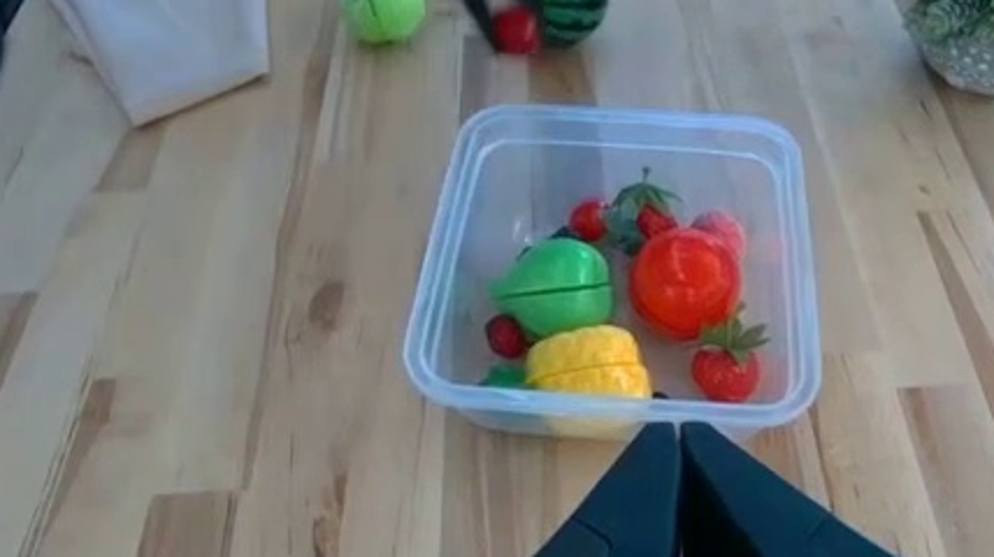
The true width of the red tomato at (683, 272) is 5cm.
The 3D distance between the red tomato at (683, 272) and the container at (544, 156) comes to 10cm.
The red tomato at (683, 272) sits 36cm from the camera.
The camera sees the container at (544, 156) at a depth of 40cm.
